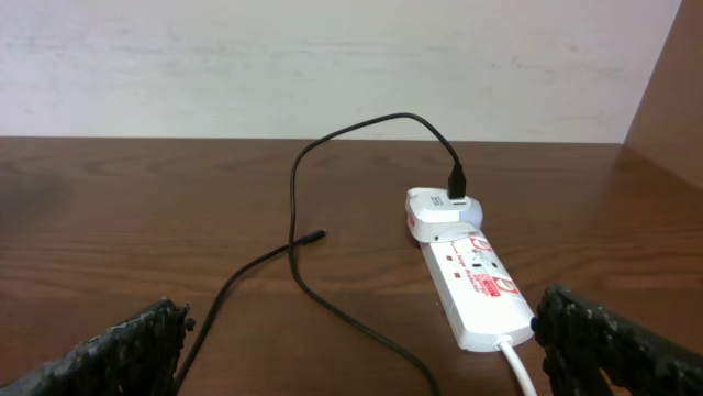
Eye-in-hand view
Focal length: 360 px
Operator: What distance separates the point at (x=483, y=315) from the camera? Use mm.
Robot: 276 millimeters.
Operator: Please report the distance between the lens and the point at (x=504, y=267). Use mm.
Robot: 356 millimeters.
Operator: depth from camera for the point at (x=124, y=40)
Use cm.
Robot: 51.8 centimeters.
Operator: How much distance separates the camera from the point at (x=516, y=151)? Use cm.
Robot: 60.0 centimeters.
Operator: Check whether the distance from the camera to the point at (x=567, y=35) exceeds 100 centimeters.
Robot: No.
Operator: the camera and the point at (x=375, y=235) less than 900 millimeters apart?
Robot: Yes.
